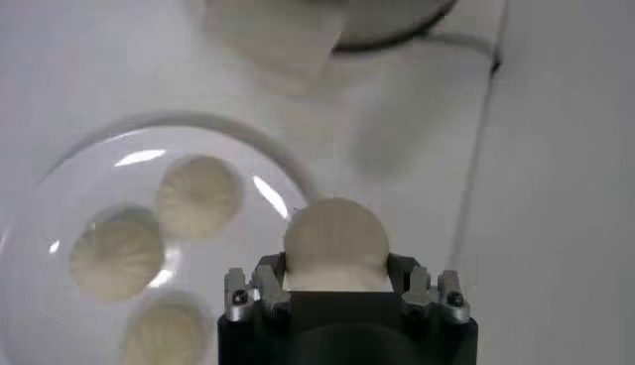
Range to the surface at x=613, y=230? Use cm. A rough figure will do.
The surface at x=613, y=230 sits about 27 centimetres away.
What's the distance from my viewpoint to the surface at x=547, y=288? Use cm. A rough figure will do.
Maybe 31 centimetres.
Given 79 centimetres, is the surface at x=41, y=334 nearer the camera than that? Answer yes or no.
Yes
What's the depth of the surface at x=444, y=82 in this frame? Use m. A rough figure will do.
Roughly 0.50 metres.
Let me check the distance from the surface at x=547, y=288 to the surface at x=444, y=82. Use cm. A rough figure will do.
My estimate is 32 centimetres.
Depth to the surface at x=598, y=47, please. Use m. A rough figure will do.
The camera is 0.35 metres from the surface at x=598, y=47.
